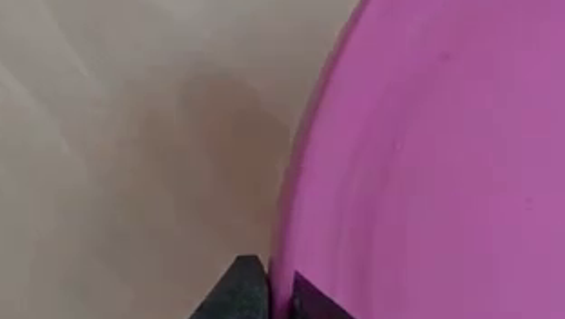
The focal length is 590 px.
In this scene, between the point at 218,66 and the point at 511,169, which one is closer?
the point at 511,169

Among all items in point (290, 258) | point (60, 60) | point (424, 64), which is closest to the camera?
point (290, 258)

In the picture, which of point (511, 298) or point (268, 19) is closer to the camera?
point (511, 298)

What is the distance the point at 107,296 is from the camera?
0.147 m

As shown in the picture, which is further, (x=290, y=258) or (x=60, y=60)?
(x=60, y=60)

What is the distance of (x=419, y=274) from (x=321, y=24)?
0.092m

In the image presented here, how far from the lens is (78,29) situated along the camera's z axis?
0.149 meters

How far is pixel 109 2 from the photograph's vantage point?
0.154m

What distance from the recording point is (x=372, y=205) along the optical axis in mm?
121

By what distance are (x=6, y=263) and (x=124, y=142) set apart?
43 mm

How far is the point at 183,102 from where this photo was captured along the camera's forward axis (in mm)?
163

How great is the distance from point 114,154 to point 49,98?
22 millimetres

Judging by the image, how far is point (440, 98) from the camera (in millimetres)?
128

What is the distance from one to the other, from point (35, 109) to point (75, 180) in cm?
2.0

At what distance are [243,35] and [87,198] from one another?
6.6 centimetres

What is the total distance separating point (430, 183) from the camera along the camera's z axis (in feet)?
0.423

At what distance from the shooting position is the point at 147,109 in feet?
0.516

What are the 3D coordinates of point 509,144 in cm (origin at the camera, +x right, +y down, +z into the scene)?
(5.0, -0.3, 13.8)

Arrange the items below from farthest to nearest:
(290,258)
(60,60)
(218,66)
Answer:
(218,66) → (60,60) → (290,258)

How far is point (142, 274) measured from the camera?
15.2 centimetres

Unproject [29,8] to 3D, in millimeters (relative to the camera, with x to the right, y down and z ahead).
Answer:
(-64, -38, 143)

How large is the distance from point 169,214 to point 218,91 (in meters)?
0.038

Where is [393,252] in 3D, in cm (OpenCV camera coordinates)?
(2.2, 1.9, 12.5)
